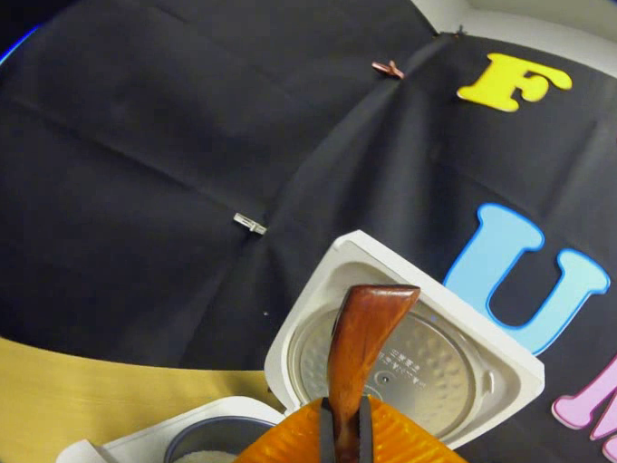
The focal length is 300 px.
**Question:** farther from camera: the surface at (429, 251) or the spoon handle @ (361, 342)?
a: the surface at (429, 251)
b: the spoon handle @ (361, 342)
**Answer:** a

**Question:** farther from camera: the surface at (312, 124) than the surface at (561, 176)?
a: No
b: Yes
**Answer:** b

**Question:** Can you tell how far the surface at (118, 352) is from the camera?
a: 788 mm
b: 393 mm
c: 556 mm
d: 278 mm
**Answer:** a

**Question:** Estimate the distance between the camera and the surface at (533, 212).
a: 501 mm
b: 104 mm
c: 228 mm
d: 47 mm
**Answer:** a

